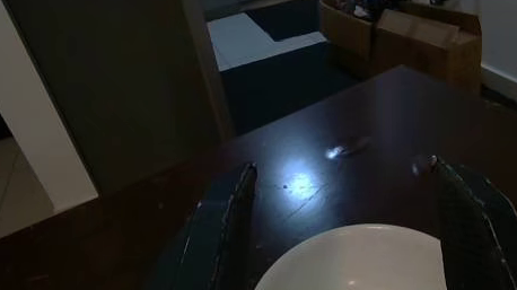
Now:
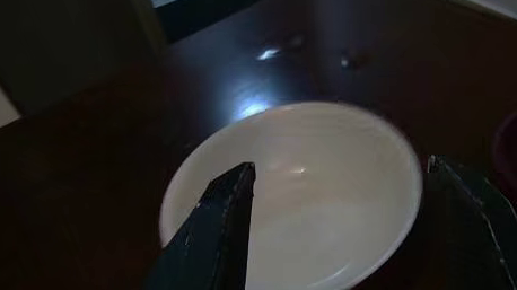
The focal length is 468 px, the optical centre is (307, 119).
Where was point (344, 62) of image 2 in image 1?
[415, 169]
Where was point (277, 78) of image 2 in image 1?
[344, 180]
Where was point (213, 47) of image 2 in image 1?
[283, 140]
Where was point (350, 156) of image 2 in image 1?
[421, 284]
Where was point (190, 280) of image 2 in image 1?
on the gripper
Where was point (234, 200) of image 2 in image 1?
on the gripper
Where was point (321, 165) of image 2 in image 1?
[390, 288]
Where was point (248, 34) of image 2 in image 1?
[317, 129]
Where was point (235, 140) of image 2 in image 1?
[307, 253]
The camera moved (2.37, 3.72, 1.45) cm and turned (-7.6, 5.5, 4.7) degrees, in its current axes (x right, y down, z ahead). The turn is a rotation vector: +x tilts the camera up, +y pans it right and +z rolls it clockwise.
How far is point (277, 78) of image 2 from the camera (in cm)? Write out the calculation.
In image 1: (344, 180)
Lens distortion: small
Without the rotation = (344, 180) rotated by (7.6, -5.5, -4.7) degrees = (301, 116)
Disparity in y = 116 - 78 = 38 px
Pixels from centre = 116 - 119 = -3 px
Depth = (focal length * move down - pixels from centre * move ahead) / disparity = (468 * 3.72 - (-3) * 1.45) / 38 = (1740.96 - (-4.35)) / 38 = 1745.31 / 38 = 45.9 cm
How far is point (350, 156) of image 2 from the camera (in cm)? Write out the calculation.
In image 1: (421, 284)
Lens distortion: small
Without the rotation = (421, 284) rotated by (7.6, -5.5, -4.7) degrees = (381, 207)
Disparity in y = 207 - 156 = 51 px
Pixels from centre = 207 - 119 = 88 px
Depth = (focal length * move down - pixels from centre * move ahead) / disparity = (468 * 3.72 - 88 * 1.45) / 51 = (1740.96 - 127.6) / 51 = 1613.36 / 51 = 31.6 cm
